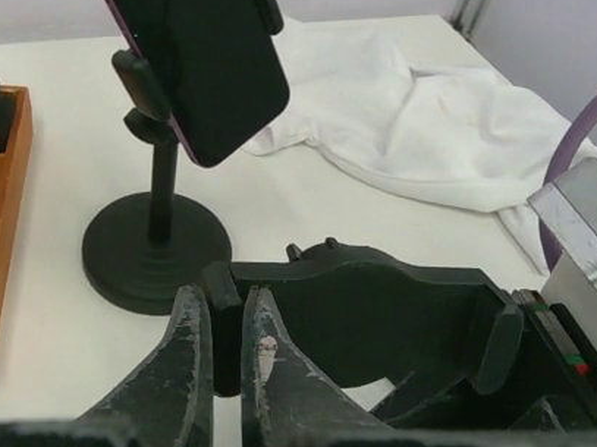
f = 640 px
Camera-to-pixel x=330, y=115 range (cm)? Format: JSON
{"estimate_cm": 62.1}

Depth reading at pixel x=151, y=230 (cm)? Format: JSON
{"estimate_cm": 45.2}

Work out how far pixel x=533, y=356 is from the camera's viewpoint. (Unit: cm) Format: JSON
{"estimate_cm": 21.2}

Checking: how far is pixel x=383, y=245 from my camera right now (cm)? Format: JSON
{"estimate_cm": 53.5}

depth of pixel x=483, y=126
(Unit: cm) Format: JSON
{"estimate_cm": 60.8}

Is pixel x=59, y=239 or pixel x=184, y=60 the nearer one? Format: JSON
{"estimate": "pixel x=184, y=60"}

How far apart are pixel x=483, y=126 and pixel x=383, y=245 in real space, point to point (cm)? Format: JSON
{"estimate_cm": 16.6}

